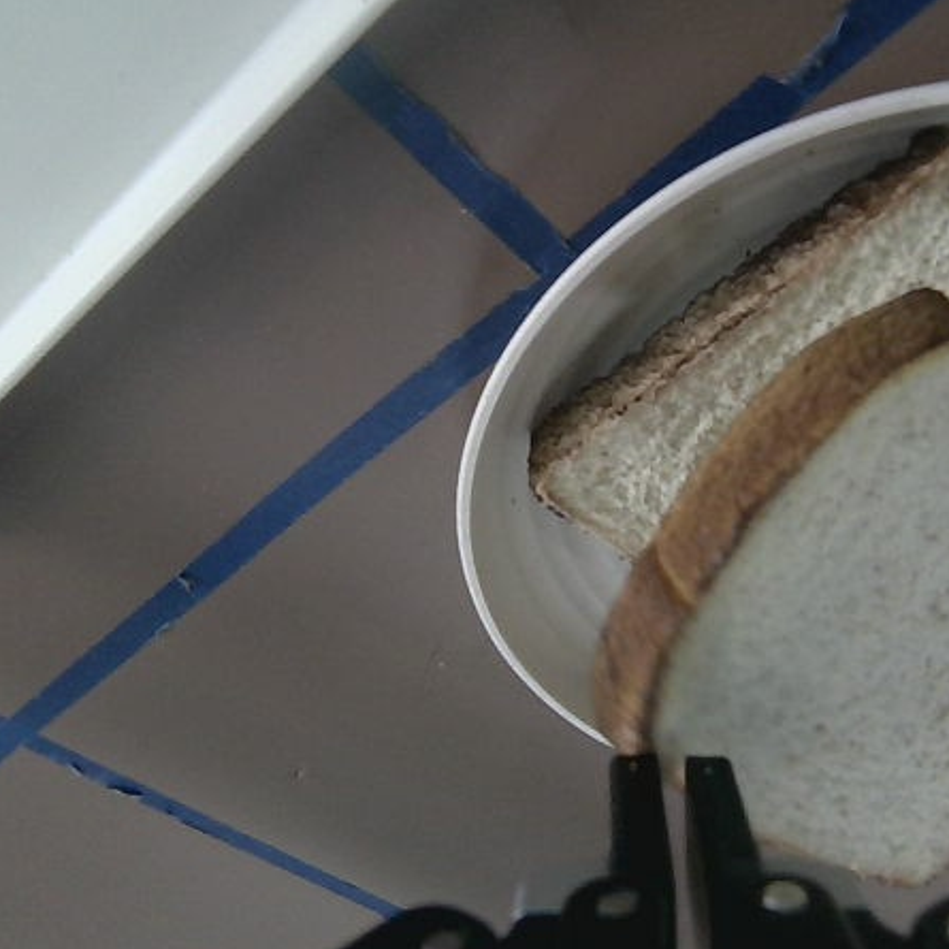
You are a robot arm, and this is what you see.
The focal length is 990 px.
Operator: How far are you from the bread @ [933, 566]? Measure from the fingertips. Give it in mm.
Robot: 60
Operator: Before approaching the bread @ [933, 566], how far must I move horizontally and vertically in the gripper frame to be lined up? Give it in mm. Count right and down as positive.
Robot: [44, -39]
